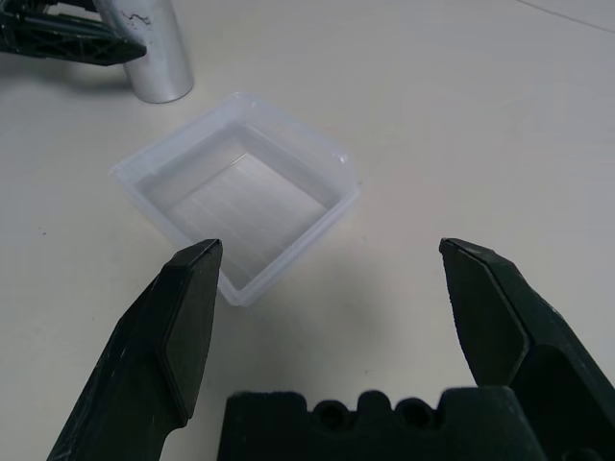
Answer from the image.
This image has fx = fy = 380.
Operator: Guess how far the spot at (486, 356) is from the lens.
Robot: 0.093 metres
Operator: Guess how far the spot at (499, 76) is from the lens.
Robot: 0.336 metres
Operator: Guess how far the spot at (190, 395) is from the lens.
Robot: 0.090 metres
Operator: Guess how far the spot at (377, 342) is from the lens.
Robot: 0.204 metres
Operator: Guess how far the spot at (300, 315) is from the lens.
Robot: 0.215 metres
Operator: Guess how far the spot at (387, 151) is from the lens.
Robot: 0.288 metres
